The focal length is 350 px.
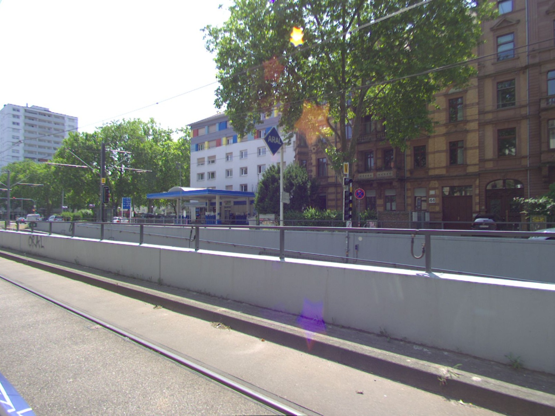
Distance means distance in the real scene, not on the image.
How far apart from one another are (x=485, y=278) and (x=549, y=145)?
19756mm

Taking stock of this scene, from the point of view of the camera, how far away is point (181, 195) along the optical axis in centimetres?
5013

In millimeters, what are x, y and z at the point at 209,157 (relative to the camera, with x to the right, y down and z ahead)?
(-12615, -9083, 64104)

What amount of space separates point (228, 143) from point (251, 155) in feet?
21.7

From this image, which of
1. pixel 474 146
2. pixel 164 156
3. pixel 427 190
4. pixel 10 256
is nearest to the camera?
pixel 10 256

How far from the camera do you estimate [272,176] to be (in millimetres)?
33889

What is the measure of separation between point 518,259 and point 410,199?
882 inches

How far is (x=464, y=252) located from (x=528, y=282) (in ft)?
5.44

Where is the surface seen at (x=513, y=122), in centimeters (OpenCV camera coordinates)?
(1777, -624, 2635)

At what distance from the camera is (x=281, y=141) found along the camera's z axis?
2596cm

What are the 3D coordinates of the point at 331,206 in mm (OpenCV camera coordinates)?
(5592, -200, 36303)

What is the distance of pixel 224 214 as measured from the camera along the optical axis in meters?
61.1

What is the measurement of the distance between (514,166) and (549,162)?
2.65 m

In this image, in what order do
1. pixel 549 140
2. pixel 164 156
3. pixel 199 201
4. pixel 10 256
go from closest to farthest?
pixel 10 256, pixel 549 140, pixel 199 201, pixel 164 156

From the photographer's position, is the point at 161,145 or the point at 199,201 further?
the point at 161,145

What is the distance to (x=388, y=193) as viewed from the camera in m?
32.5

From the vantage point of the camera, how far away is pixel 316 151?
37423 millimetres

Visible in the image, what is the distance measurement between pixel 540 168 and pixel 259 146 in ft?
125

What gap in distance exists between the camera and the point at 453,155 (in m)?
34.1

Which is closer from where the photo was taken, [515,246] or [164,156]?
[515,246]

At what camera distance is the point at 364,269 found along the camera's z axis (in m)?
12.5

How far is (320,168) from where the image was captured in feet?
124

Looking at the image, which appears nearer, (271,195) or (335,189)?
(271,195)
